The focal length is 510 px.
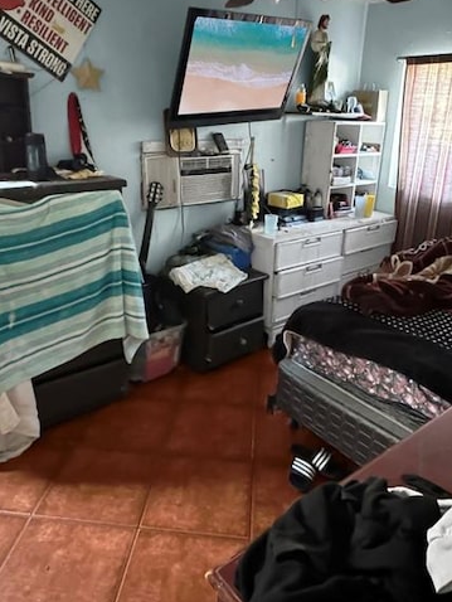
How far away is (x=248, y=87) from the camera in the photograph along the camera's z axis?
10.3ft

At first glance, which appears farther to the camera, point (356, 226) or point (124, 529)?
point (356, 226)

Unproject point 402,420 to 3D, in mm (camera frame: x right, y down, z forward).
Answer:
(681, 465, 1999)

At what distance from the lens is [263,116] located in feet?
11.0

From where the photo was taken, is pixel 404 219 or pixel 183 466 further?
pixel 404 219

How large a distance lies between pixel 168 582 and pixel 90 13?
2608 mm

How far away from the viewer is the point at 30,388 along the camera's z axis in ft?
7.62

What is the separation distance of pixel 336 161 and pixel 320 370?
83.4 inches

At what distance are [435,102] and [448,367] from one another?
2.42m

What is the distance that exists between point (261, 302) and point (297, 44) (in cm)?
158

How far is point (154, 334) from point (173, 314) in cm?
22

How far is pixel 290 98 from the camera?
358cm

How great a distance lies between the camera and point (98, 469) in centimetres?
226

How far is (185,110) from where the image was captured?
2958 mm

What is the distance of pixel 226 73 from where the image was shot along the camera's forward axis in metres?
2.99

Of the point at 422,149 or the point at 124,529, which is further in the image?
the point at 422,149

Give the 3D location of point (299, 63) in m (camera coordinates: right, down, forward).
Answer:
(0.45, -1.49, 3.30)

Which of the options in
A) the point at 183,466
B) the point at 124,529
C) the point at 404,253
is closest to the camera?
the point at 124,529

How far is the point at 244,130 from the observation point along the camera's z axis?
3477 mm

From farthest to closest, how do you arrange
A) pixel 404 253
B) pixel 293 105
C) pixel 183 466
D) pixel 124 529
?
pixel 293 105 > pixel 404 253 > pixel 183 466 > pixel 124 529

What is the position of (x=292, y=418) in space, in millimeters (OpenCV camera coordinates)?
(314, 563, 2435)

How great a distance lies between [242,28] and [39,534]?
2.68 meters

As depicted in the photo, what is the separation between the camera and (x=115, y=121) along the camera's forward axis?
112 inches
